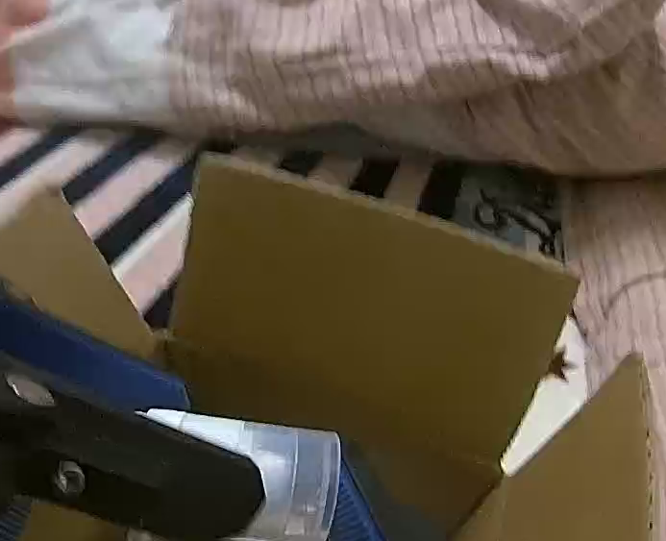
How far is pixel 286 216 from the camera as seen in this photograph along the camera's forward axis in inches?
7.30

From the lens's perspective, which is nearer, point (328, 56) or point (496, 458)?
point (496, 458)

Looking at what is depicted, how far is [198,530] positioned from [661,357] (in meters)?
0.33

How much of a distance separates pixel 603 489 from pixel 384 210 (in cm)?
10.0

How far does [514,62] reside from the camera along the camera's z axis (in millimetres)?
390

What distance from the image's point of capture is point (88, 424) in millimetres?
75

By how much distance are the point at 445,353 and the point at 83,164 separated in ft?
1.27

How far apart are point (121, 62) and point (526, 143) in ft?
1.15

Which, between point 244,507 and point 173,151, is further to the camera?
point 173,151

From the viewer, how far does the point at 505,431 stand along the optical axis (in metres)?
0.18

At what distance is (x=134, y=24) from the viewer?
47.3 cm

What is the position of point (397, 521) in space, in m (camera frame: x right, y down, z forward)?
(0.012, 0.039, 0.089)

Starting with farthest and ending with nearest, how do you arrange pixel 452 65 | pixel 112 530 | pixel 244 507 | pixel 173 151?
pixel 173 151 → pixel 452 65 → pixel 112 530 → pixel 244 507

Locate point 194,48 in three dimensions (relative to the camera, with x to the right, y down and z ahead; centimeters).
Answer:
(-10.9, -18.9, 46.8)

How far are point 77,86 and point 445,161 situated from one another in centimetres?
35.3

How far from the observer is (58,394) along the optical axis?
0.07 metres

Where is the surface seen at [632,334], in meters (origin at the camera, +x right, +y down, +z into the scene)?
(0.200, 0.038, 0.351)

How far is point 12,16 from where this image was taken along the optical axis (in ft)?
1.57

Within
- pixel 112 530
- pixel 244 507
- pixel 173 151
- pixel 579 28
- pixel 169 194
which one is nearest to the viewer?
pixel 244 507

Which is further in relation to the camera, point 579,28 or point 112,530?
point 579,28

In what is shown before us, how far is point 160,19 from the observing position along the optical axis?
0.47 meters

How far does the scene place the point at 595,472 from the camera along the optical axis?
13.4 cm

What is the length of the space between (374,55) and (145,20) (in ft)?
0.68
